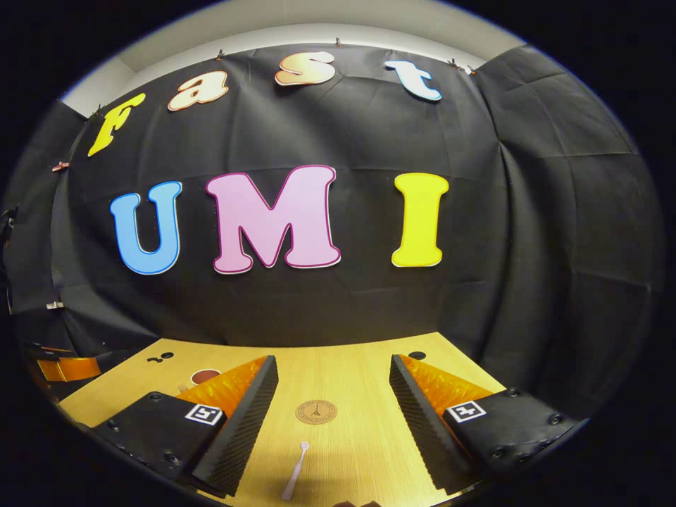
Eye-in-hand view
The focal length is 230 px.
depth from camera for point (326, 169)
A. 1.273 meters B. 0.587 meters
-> B
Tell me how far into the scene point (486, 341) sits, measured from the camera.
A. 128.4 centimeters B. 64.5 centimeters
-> B
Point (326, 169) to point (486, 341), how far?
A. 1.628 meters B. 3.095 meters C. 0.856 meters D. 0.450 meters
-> C
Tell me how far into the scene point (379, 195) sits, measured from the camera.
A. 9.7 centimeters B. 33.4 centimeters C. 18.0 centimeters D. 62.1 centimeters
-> D
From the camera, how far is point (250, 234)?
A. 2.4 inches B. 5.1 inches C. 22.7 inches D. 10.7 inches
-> C
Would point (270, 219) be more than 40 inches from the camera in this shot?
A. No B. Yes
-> A
